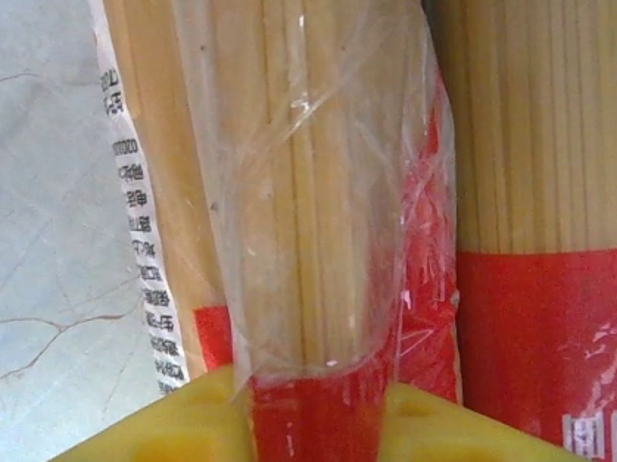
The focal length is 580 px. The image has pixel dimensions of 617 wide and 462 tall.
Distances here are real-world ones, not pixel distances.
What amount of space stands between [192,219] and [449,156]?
4.5 cm

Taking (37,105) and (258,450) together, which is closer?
(258,450)

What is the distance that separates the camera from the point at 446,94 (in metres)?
0.10

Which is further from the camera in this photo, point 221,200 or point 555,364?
point 555,364

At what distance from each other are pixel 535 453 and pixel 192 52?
5.9cm

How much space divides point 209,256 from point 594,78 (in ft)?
0.23

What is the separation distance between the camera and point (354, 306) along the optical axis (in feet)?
0.20

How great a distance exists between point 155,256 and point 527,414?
0.238 feet

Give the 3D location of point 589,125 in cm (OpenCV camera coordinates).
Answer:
(4.7, -1.8, 9.5)

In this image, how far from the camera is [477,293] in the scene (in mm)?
106

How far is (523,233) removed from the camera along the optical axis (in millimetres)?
101

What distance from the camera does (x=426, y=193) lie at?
9.2 centimetres

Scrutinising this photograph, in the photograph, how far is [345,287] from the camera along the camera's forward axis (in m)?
0.06

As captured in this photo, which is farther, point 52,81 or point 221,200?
point 52,81

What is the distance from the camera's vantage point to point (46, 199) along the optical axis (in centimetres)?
11.1

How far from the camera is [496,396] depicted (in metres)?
0.11

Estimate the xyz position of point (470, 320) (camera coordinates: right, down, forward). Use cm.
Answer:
(3.0, 1.6, 10.8)

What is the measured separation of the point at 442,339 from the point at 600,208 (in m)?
0.04

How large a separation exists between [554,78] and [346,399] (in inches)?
2.54

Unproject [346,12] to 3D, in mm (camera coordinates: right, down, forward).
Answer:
(4, -23, 60)

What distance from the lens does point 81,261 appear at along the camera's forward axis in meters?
0.11
